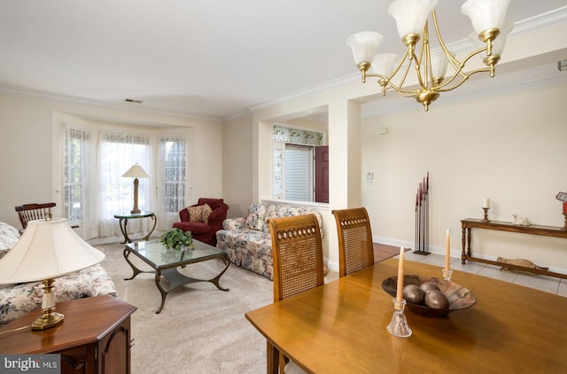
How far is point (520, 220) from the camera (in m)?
3.764
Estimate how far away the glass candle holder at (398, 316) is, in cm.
103.2
